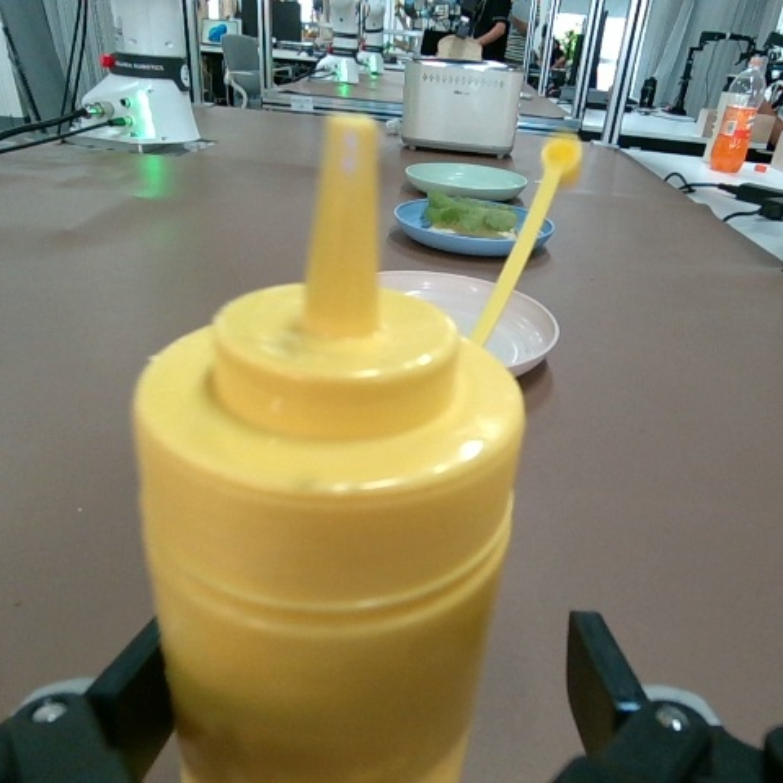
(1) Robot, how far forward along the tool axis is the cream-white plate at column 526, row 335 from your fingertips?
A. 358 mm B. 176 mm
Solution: A
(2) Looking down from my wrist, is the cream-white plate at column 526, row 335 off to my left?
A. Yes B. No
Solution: B
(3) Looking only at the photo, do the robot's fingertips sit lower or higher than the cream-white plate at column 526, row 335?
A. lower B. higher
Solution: A
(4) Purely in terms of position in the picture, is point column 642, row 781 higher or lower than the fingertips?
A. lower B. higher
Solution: A
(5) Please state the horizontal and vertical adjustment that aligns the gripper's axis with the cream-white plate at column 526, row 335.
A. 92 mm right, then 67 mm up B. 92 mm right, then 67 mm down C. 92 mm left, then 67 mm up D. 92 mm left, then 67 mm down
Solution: A
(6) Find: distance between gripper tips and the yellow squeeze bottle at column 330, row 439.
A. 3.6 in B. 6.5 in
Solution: A
